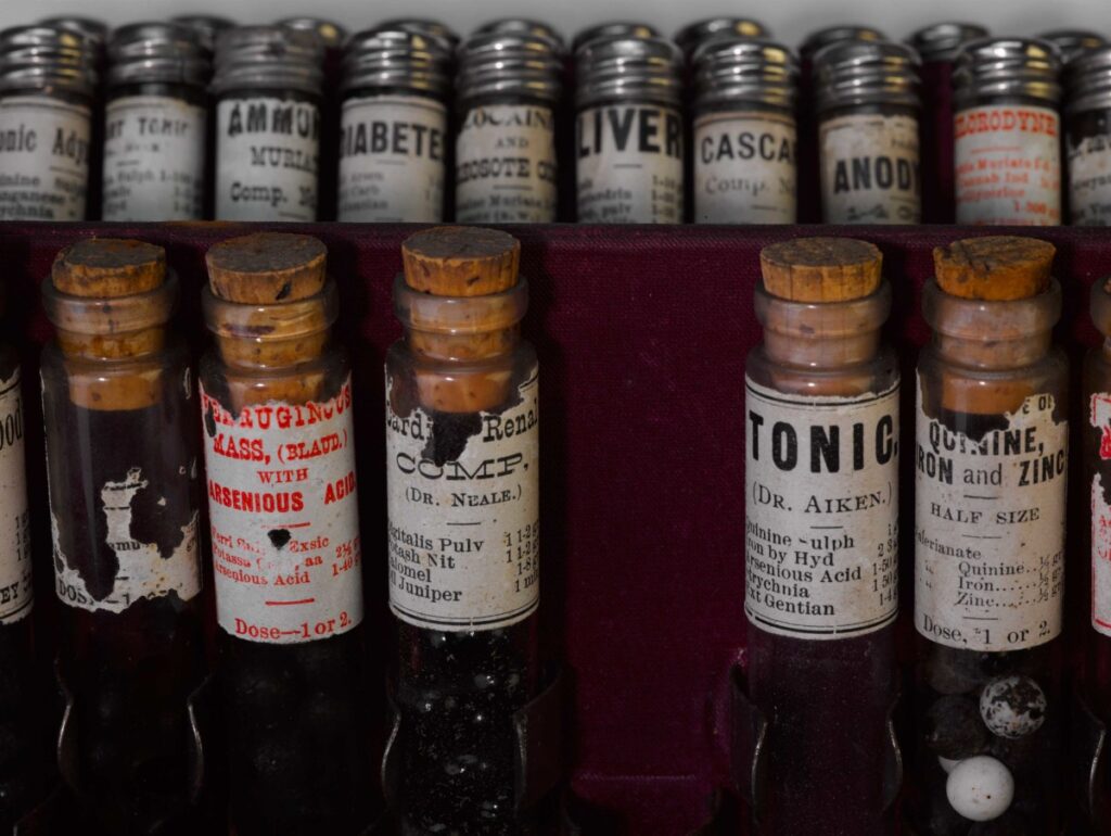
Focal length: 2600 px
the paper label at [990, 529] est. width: 0.8 inches.
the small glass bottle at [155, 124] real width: 0.6 inches.
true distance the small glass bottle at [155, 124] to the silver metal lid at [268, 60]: 0.8 inches.
